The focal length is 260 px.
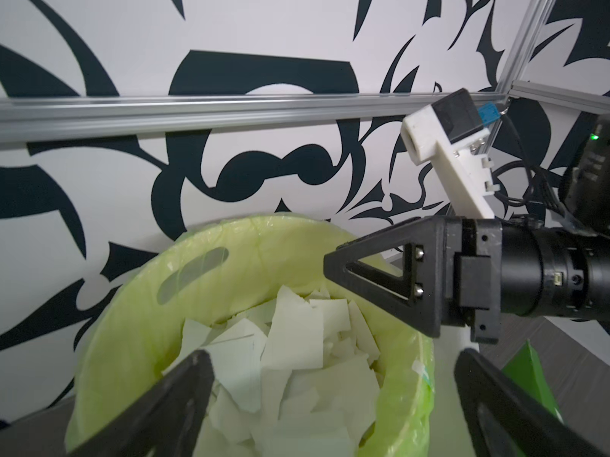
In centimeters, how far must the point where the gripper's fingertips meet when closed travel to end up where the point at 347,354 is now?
24.0

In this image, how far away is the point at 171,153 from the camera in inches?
13.73

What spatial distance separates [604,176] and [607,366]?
706 mm

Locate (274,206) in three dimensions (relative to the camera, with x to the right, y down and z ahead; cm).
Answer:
(-5.3, -3.9, 47.9)

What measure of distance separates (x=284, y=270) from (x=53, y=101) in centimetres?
28.7

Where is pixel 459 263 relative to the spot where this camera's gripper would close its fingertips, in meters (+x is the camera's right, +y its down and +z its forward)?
(0.078, -0.029, 0.040)

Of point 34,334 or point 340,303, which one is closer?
point 340,303

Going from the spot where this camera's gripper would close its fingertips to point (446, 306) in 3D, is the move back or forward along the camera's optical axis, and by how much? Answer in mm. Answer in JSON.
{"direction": "forward", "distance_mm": 47}

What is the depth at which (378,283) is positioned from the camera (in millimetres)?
170

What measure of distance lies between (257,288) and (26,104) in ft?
0.941

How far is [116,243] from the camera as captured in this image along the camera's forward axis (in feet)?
1.235

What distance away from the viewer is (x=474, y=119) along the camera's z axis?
0.506ft

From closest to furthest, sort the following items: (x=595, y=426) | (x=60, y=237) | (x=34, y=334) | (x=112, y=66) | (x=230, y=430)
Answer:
(x=230, y=430), (x=112, y=66), (x=60, y=237), (x=34, y=334), (x=595, y=426)

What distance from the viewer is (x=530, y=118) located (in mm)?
583

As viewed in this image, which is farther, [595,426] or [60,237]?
[595,426]

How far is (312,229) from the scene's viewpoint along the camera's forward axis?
0.328m

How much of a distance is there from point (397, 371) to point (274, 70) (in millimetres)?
366

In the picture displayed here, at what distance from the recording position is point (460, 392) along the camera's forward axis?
0.085m

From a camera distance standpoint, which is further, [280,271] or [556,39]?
[556,39]

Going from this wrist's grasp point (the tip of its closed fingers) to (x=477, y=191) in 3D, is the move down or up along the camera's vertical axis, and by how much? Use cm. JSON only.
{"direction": "up", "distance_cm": 7.0}

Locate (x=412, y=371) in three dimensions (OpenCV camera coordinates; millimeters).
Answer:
(83, 102, 190)

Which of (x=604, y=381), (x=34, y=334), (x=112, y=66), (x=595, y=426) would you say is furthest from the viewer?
(x=604, y=381)

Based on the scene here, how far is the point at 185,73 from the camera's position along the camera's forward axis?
307 mm

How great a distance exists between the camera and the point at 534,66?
1.818 ft

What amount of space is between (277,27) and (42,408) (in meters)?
0.641

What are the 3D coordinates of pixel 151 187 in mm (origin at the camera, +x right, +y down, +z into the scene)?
(-201, -51, 359)

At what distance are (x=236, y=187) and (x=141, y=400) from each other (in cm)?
36.5
